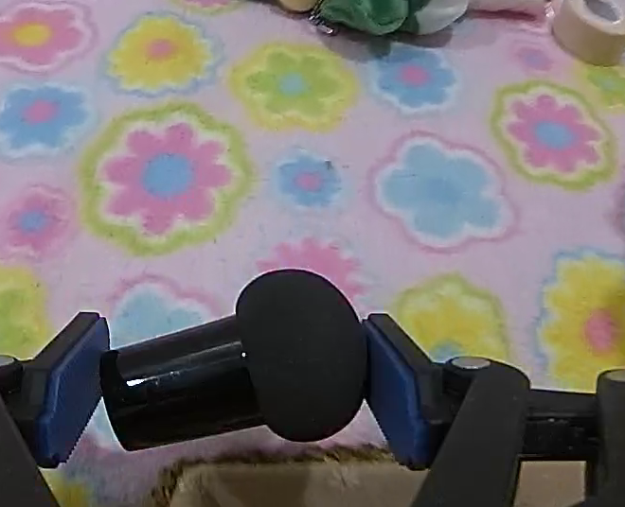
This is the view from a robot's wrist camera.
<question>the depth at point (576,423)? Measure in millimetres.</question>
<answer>101 millimetres</answer>
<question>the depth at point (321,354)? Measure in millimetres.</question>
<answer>132 millimetres</answer>
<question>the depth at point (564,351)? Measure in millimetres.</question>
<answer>248 millimetres</answer>
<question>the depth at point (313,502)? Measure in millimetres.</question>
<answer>217 millimetres</answer>
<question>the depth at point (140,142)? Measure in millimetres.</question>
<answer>287 millimetres</answer>
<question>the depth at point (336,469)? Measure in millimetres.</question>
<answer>218 millimetres</answer>
